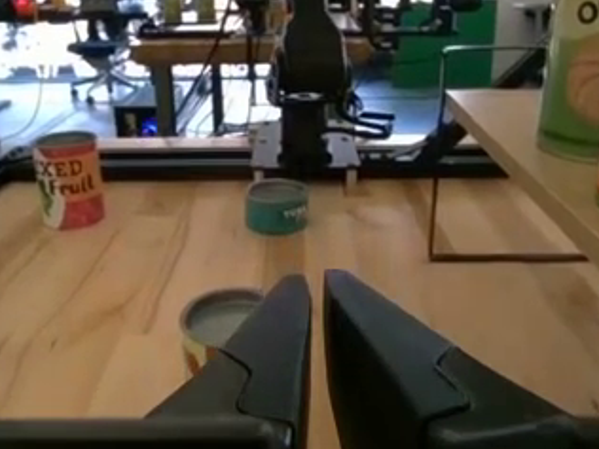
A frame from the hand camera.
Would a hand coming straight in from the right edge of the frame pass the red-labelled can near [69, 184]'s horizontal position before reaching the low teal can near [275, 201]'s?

no

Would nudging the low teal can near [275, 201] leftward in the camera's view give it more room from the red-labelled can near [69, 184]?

no

